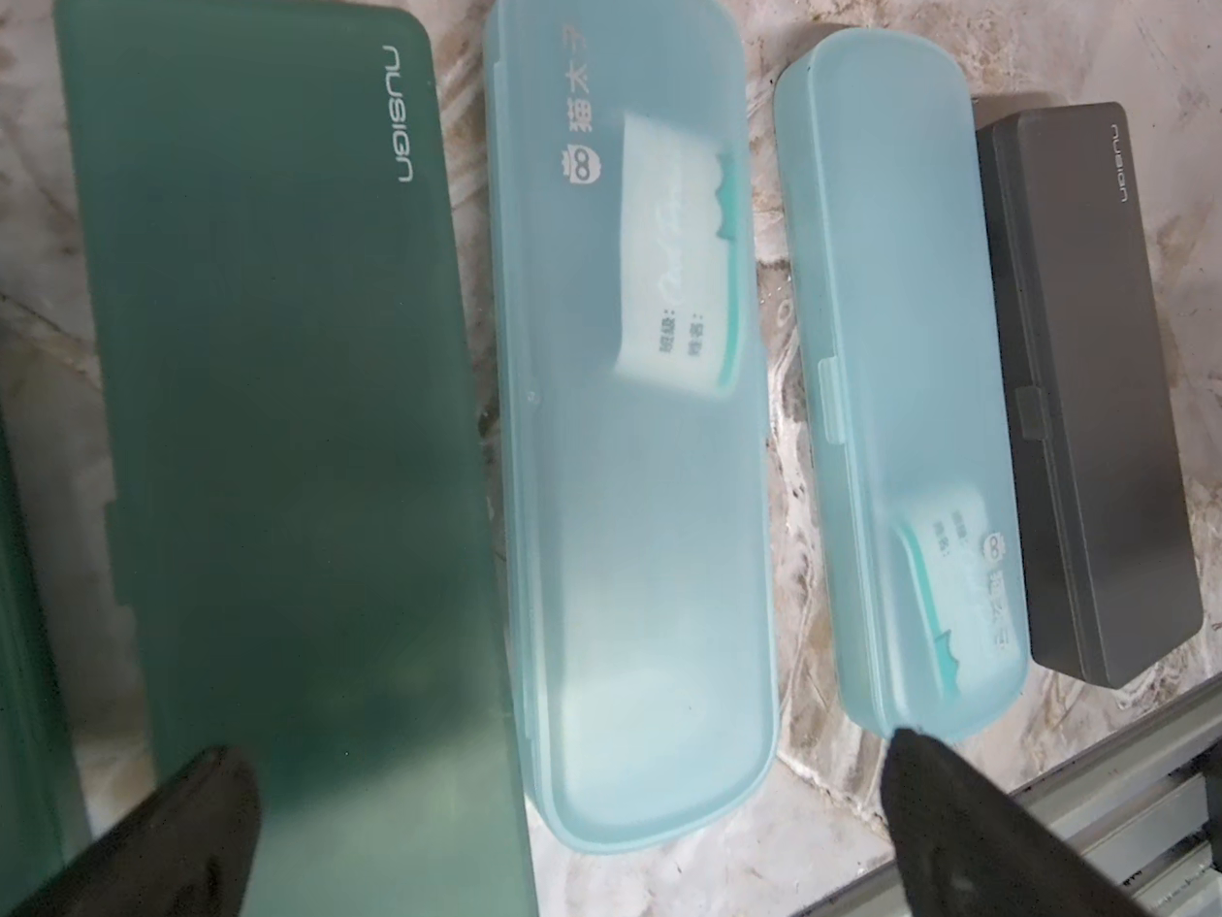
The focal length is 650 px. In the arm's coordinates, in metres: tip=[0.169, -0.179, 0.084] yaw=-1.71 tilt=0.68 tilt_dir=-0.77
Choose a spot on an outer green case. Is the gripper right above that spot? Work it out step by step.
Outer green case: at (301, 532)
Going straight down, the gripper lands at: (473, 668)
Offset right in the image ~ -0.034 m
Offset up in the image ~ 0.030 m
Image right, in the arm's axes = (cos(yaw), sin(yaw)) = (cos(-1.71), sin(-1.71)) = (-0.139, -0.990)
Image up, in the arm's axes = (-sin(yaw), cos(yaw)) = (0.990, -0.139)
Move = offset right * image right + offset up * image up = -0.034 * (-0.139, -0.990) + 0.030 * (0.990, -0.139) = (0.034, 0.029) m
New position = tip + move = (0.169, -0.179) + (0.034, 0.029) = (0.203, -0.150) m
Length of the move = sqrt(0.034**2 + 0.029**2) = 0.045 m
Lined up (within 0.02 m)? 0.045 >= 0.02, so no
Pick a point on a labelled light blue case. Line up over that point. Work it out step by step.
Labelled light blue case: at (876, 131)
Going straight down, the gripper lands at: (473, 668)
Offset right in the image ~ 0.132 m
Offset up in the image ~ 0.137 m
Image right, in the arm's axes = (cos(yaw), sin(yaw)) = (cos(-1.71), sin(-1.71)) = (-0.139, -0.990)
Image up, in the arm's axes = (-sin(yaw), cos(yaw)) = (0.990, -0.139)
Move = offset right * image right + offset up * image up = 0.132 * (-0.139, -0.990) + 0.137 * (0.990, -0.139) = (0.117, -0.150) m
New position = tip + move = (0.169, -0.179) + (0.117, -0.150) = (0.286, -0.329) m
Length of the move = sqrt(0.117**2 + (-0.150)**2) = 0.190 m
Lined up to begin with (within 0.02 m)? 0.190 >= 0.02, so no
